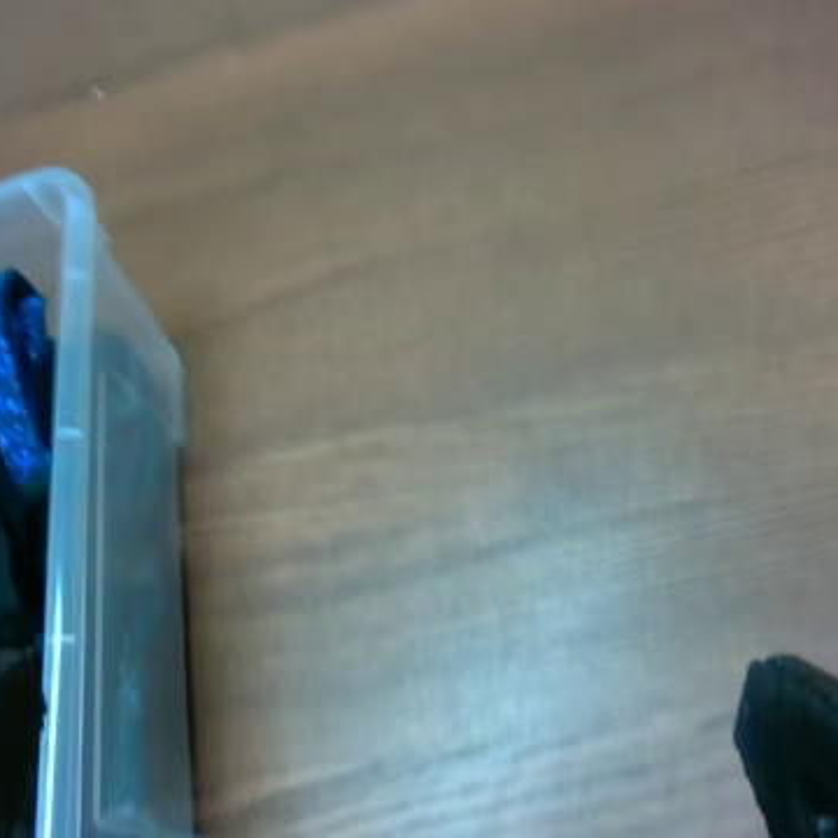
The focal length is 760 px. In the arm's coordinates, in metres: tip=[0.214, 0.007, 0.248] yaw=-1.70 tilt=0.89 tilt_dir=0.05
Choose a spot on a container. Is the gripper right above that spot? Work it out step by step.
Container: at (19, 224)
Going straight down, the gripper lands at: (522, 751)
Error right in the picture ~ -0.228 m
Error up in the picture ~ 0.241 m
Picture right, in the arm's axes = (cos(yaw), sin(yaw)) = (cos(-1.70), sin(-1.70)) = (-0.129, -0.992)
Picture up, in the arm's axes = (-sin(yaw), cos(yaw)) = (0.992, -0.129)
Move = error right * picture right + error up * picture up = -0.228 * (-0.129, -0.992) + 0.241 * (0.992, -0.129) = (0.268, 0.195) m
Target = tip + move = (0.214, 0.007) + (0.268, 0.195) = (0.482, 0.202) m
Length of the move = sqrt(0.268**2 + 0.195**2) = 0.331 m
Lined up (within 0.02 m)? 0.331 >= 0.02, so no
